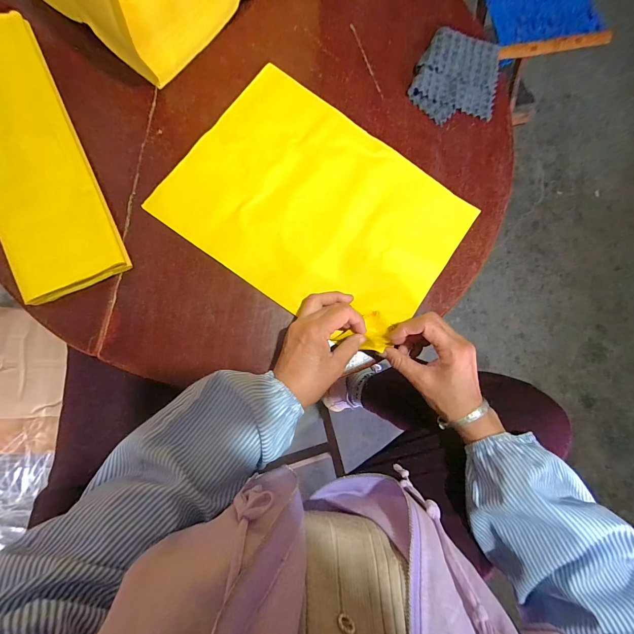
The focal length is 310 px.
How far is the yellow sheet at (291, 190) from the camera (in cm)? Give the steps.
Opposite edges: (202, 136), (427, 293)
True size ~ 35.3 cm
Size in pixels = sqrt((427 - 202)**2 + (293 - 136)**2) = 274 px
Distance = focal length * true size / size in pixels = 310 * 35.3 / 274 = 39.9 cm
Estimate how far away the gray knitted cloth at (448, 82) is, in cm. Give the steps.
Opposite edges: (441, 26), (441, 125)
True size ~ 14.4 cm
Size in pixels = 125 - 26 = 99 px
Distance = focal length * true size / size in pixels = 310 * 14.4 / 99 = 45.1 cm
